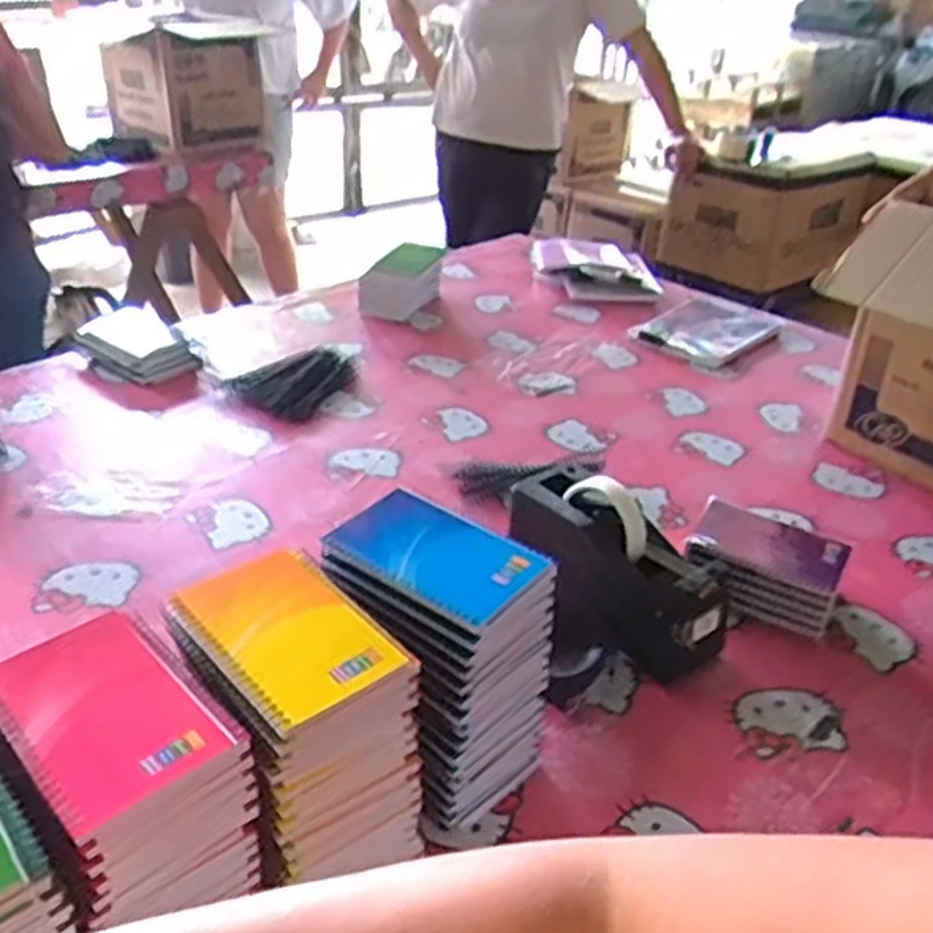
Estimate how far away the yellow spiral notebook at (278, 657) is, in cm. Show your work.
Opposite edges: (168, 604), (417, 671)
Real span ≈ 15.0 cm
Span in the image = sqrt((417 - 168)^2 + (671 - 604)^2) = 258 px
Focal length ≈ 900 px
Distance = focal length * real span / span in the image = 900 * 15.0 / 258 = 52.3 cm
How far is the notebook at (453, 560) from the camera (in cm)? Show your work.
Opposite edges: (322, 540), (553, 570)
Real span ≈ 15.3 cm
Span in the image = sqrt((553 - 322)^2 + (570 - 540)^2) = 233 px
Distance = focal length * real span / span in the image = 900 * 15.3 / 233 = 59.1 cm
